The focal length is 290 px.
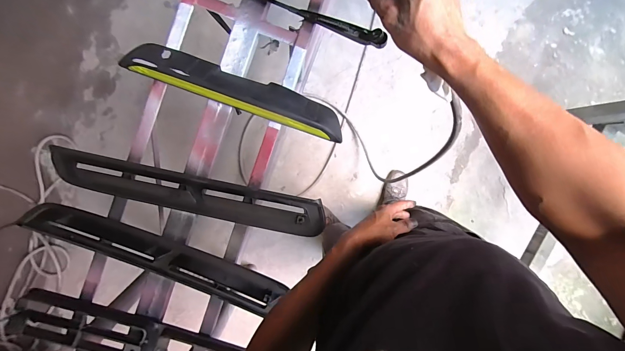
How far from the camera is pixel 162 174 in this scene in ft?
1.93

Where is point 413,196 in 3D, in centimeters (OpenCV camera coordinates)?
(49.4, 10.4, 144.4)

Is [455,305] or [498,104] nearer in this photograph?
[455,305]

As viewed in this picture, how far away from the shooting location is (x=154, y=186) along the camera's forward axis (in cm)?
58.6

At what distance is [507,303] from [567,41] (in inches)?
74.13

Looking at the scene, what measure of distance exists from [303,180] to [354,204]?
0.892 feet

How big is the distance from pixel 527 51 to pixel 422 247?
1629 millimetres

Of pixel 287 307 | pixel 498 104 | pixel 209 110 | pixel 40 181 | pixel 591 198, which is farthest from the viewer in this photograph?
pixel 40 181

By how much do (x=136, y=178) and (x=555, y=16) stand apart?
6.691ft

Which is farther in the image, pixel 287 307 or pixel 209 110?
pixel 209 110

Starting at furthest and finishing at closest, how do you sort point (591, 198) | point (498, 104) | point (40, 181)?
point (40, 181), point (498, 104), point (591, 198)

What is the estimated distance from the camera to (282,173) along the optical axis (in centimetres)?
136.9

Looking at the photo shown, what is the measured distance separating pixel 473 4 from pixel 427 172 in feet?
2.84

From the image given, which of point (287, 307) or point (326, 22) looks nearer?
point (287, 307)

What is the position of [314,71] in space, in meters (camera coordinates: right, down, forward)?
(0.010, -0.502, 1.420)

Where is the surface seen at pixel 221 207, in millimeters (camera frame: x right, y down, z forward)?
(-182, 64, 591)

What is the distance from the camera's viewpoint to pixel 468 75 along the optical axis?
29.7 cm

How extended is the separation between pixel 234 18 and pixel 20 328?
2.396 feet

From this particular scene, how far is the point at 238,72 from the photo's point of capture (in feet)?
2.02

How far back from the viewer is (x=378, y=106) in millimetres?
1425

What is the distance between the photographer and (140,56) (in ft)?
1.76

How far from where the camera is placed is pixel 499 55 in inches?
57.64

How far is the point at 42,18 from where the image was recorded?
1.34m
